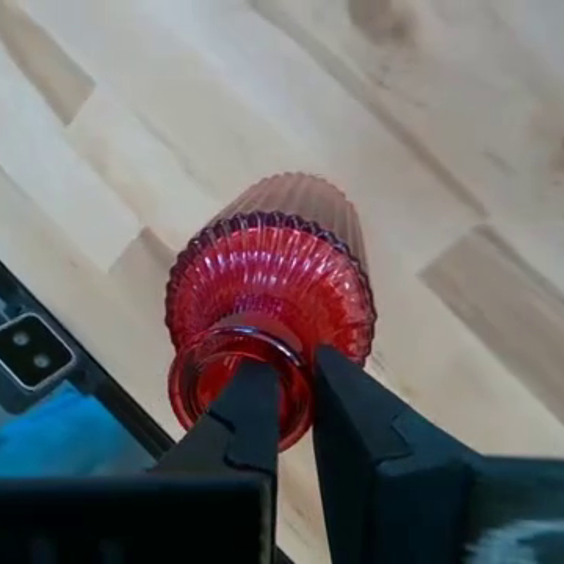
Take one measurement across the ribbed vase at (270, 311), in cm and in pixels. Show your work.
True size ≈ 5.3 cm
Edges: (165, 316), (374, 307)
Size in pixels = √((374 − 165)² + (316 − 307)²) = 209 px
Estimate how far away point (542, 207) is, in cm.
22.6
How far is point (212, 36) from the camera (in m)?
0.250
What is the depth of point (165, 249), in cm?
29.1
